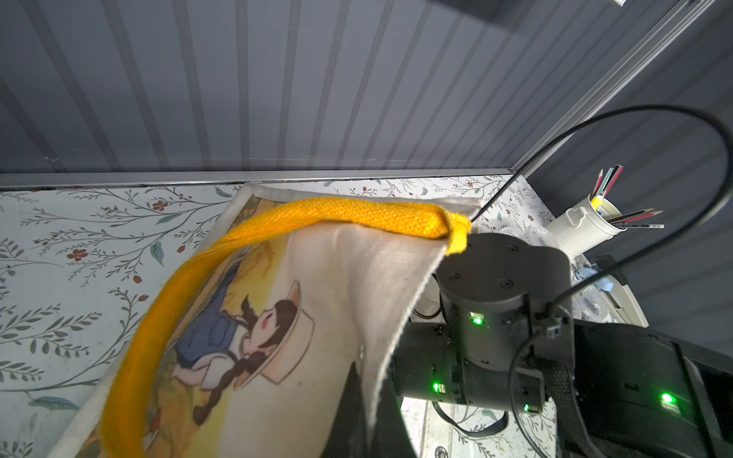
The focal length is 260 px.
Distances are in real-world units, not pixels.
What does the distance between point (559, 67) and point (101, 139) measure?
0.77m

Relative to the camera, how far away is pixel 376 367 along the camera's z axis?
0.08 metres

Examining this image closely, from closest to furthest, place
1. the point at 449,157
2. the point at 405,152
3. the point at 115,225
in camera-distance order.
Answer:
the point at 115,225
the point at 405,152
the point at 449,157

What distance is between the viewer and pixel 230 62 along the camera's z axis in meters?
0.31

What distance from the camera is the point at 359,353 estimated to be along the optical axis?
0.287ft

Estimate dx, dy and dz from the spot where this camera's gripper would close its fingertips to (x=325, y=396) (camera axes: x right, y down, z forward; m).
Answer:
(-0.015, 0.009, 0.002)

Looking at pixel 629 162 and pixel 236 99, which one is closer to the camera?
pixel 236 99

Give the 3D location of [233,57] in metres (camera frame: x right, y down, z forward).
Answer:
(-0.160, -0.193, 0.310)

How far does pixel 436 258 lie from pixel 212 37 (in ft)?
1.14

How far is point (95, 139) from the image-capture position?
0.33 m

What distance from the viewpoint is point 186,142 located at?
0.37m

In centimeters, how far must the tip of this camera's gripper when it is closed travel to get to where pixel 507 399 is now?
12.9

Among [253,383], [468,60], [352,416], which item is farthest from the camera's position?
[468,60]

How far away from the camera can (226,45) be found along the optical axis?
0.30m

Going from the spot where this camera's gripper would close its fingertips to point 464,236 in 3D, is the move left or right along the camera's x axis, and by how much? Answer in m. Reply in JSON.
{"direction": "right", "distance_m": 0.040}

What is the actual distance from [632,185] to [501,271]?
0.69 meters

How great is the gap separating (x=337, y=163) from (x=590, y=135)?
628mm

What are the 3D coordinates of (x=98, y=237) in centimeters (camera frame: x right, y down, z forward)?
(-31.5, 0.9, 30.1)

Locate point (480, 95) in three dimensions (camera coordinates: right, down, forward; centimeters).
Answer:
(22.0, -24.1, 49.5)

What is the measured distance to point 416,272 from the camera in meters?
0.10

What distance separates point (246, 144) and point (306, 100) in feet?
0.39

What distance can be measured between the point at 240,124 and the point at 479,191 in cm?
53.0

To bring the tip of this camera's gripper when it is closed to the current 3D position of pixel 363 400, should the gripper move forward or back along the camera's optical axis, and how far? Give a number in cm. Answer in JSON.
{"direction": "back", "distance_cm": 2.2}

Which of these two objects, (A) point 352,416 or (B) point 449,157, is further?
(B) point 449,157

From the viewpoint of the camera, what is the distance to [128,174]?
0.36m

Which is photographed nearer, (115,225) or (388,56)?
(115,225)

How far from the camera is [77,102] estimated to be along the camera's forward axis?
293 millimetres
